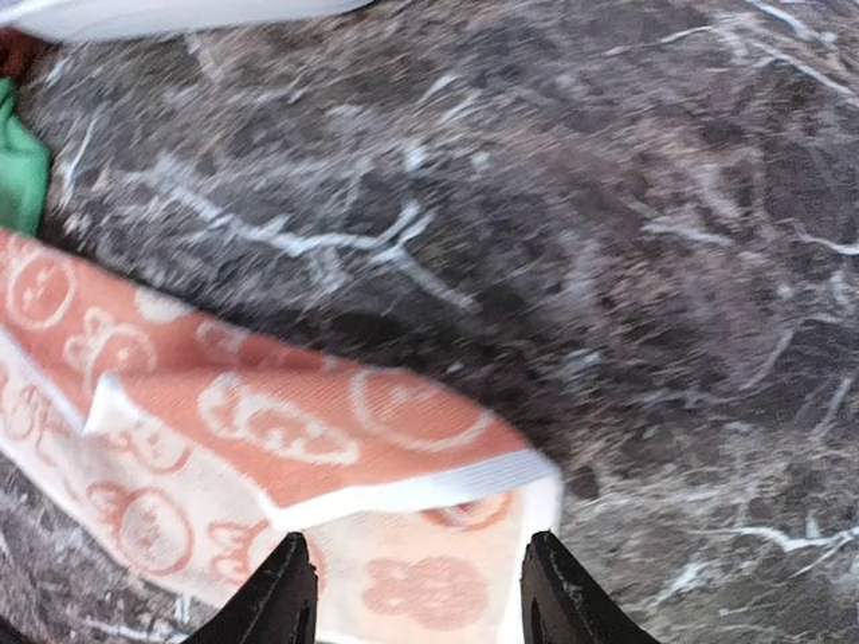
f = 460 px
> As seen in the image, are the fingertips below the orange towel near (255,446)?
Yes.
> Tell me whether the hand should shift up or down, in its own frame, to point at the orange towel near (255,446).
Move the gripper down.
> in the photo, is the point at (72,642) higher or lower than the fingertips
In the photo, the point at (72,642) appears lower than the fingertips.
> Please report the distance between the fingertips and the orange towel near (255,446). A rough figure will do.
98mm in a straight line.
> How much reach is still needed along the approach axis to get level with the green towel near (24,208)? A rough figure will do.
Something like 179mm.
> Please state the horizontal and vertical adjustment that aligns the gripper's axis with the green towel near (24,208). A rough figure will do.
Shift 272mm left and 59mm up.
